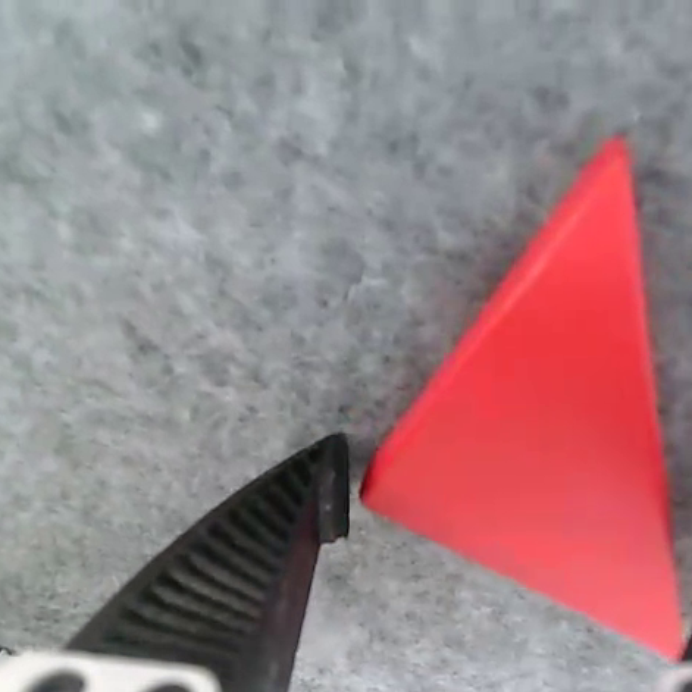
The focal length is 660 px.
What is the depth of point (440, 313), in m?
0.102
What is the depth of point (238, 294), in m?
0.105
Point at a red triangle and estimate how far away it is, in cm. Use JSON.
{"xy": [523, 462], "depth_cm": 10.6}
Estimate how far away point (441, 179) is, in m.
0.091
